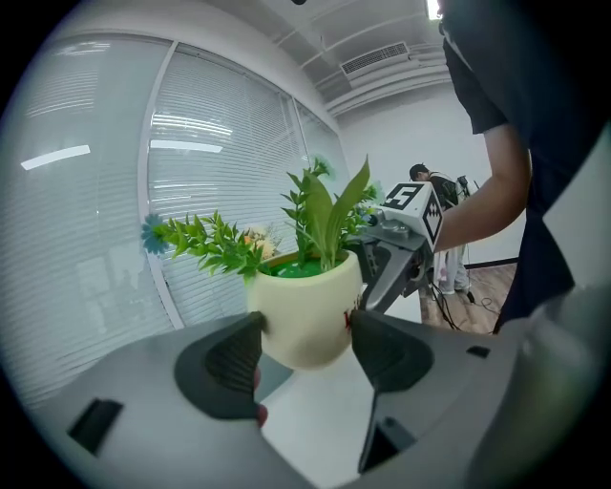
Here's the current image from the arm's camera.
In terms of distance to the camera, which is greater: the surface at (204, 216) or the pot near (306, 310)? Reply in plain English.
Of the surface at (204, 216) and the pot near (306, 310), the one sitting further away is the surface at (204, 216).
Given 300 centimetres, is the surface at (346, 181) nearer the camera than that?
yes
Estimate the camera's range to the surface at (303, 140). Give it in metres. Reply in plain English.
The surface at (303, 140) lies at roughly 1.073 metres from the camera.
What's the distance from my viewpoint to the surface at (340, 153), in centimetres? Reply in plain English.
The depth of the surface at (340, 153) is 184.1 centimetres.
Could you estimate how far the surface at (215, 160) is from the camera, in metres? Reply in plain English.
The distance from the camera to the surface at (215, 160) is 0.509 metres.
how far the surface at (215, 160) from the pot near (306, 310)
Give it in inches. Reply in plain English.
distance from the surface at (215, 160) to the pot near (306, 310) is roughly 28.0 inches
